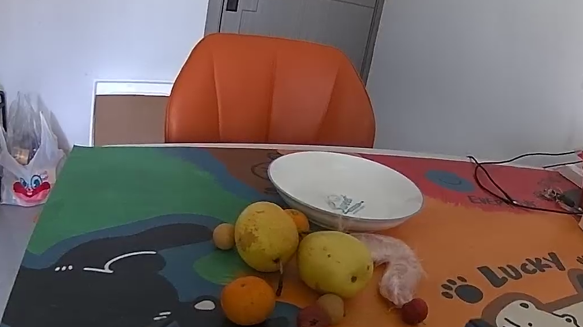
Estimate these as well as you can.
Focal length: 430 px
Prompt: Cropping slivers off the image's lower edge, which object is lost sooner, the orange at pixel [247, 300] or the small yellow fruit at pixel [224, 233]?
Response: the orange

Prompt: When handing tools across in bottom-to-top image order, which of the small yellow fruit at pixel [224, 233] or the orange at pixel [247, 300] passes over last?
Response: the small yellow fruit

